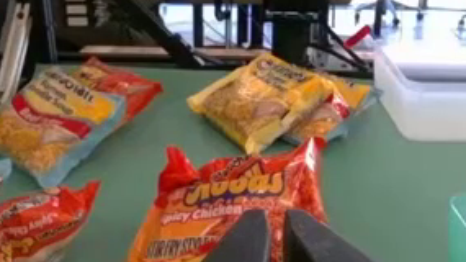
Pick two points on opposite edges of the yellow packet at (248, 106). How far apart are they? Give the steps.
Real size ≈ 11.5 cm
Edges: (220, 129), (297, 67)
Size in pixels = √((297 − 220)² + (129 − 67)²) = 99 px
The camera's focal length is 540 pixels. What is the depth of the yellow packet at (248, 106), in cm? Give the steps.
Distance from the camera = focal length × real size / size in pixels = 540 × 11.5 / 99 = 62.7 cm
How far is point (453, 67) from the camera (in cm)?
70.2
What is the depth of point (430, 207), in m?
0.451
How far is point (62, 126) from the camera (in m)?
0.514
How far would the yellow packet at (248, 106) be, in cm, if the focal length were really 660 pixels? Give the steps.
Distance from the camera = focal length × real size / size in pixels = 660 × 11.5 / 99 = 76.7 cm
